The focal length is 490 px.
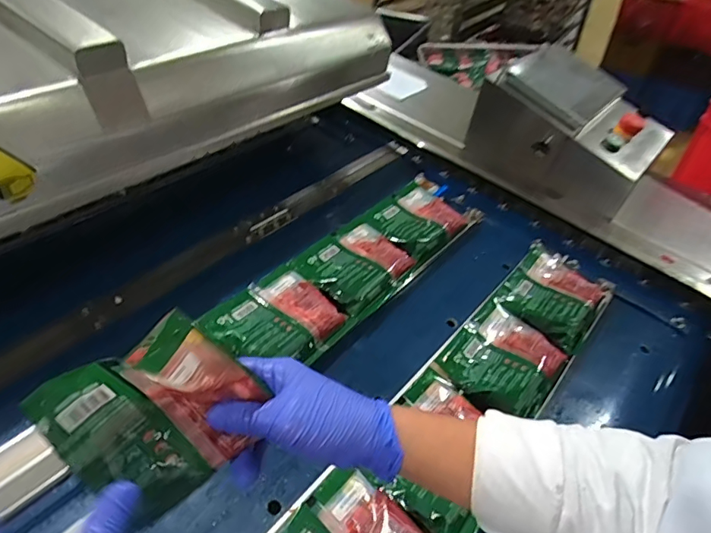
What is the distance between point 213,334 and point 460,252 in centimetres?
40.1

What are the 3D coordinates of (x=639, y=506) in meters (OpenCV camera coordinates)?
(0.170, 0.143, 0.292)

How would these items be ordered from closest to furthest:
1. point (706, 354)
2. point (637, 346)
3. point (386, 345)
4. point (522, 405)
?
1. point (522, 405)
2. point (386, 345)
3. point (637, 346)
4. point (706, 354)

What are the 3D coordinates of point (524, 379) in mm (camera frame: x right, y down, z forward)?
(200, 134, 579)

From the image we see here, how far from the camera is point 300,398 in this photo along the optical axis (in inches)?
13.14

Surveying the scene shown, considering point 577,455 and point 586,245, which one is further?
point 586,245

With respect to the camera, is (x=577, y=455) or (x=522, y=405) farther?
(x=522, y=405)

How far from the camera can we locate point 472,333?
2.035 ft

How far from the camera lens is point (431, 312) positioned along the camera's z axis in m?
0.66

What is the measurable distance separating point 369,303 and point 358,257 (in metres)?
0.07

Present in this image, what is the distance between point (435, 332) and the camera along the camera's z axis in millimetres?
647

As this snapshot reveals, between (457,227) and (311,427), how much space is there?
1.704 ft

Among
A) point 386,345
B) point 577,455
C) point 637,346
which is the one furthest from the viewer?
point 637,346

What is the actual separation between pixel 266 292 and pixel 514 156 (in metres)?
0.53

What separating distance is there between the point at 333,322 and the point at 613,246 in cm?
50.6

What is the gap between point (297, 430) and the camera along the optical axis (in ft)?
1.06

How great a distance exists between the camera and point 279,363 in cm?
34.9

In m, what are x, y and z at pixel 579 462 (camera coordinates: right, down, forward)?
(0.142, 0.124, 0.311)

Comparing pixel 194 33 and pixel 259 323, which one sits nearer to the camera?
pixel 259 323

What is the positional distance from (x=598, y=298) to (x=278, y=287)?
1.490ft

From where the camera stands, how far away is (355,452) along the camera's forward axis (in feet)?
1.08

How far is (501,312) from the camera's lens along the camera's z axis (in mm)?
655

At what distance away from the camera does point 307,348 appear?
1.856 ft
